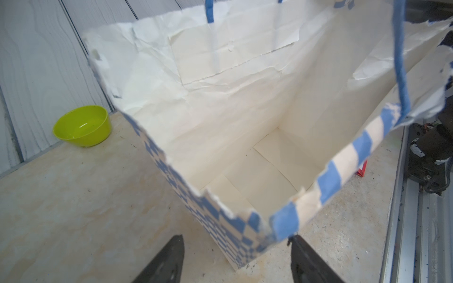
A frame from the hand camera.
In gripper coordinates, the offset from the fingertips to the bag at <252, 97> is 3.0 cm right, 4.7 cm up and 17.7 cm forward.
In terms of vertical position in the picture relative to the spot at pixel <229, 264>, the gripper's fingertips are further up.
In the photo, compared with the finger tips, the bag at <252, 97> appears higher.
